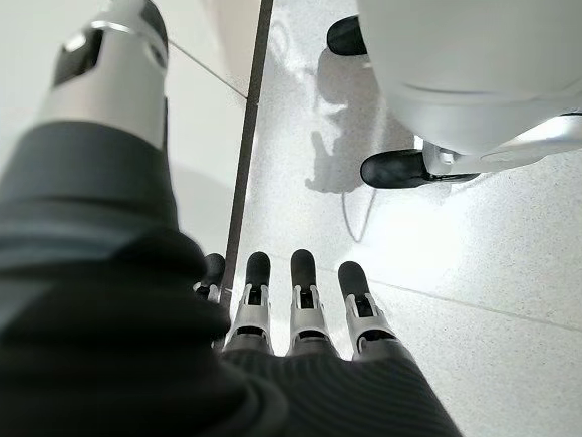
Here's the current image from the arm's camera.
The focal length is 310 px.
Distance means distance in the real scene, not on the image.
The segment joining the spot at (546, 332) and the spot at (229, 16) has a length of 0.714 m.
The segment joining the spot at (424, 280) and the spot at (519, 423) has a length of 0.265 m.
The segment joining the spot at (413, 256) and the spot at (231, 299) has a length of 0.369 m.
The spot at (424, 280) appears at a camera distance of 0.603 m.
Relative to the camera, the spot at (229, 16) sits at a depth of 0.482 m.
